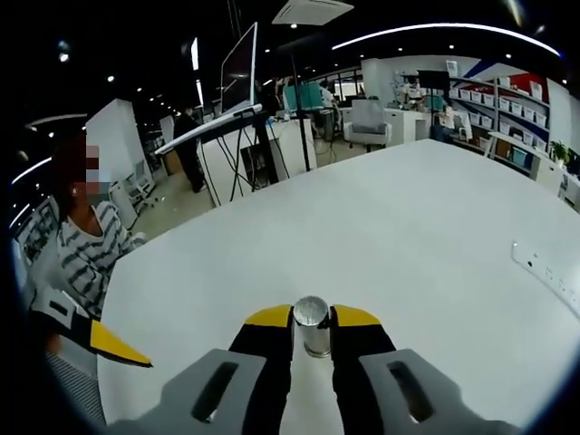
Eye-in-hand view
Can you tell how far the white table @ column 408, row 217 is from the camera, in millimeters?
approx. 247 millimetres
Which of the two, the end metal pin @ column 311, row 336 or the surface at column 297, row 115, is further from the camera?
the surface at column 297, row 115
Depth to the surface at column 320, row 175, please. [millimeters]
approx. 417 millimetres
Tell me the distance from the viewpoint to the surface at column 201, row 240. [millimeters]
approx. 276 millimetres
